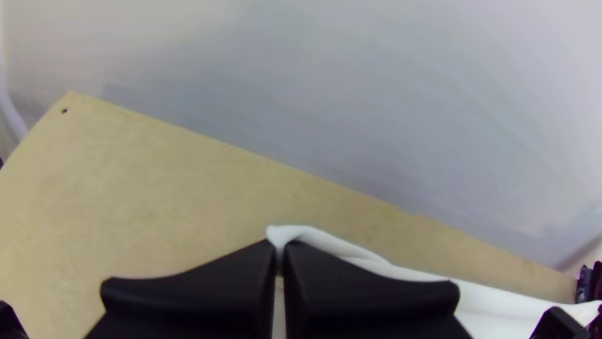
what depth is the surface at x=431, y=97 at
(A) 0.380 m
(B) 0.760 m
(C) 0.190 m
C
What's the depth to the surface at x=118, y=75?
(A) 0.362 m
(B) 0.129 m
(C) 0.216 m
C
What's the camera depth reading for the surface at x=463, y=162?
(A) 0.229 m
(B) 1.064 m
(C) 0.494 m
A
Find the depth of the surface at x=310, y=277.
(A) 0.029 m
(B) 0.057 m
B
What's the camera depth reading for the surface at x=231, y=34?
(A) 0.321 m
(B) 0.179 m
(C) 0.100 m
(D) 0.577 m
B
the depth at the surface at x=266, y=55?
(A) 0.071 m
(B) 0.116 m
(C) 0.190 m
C
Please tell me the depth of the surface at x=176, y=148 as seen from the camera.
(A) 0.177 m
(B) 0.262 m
A
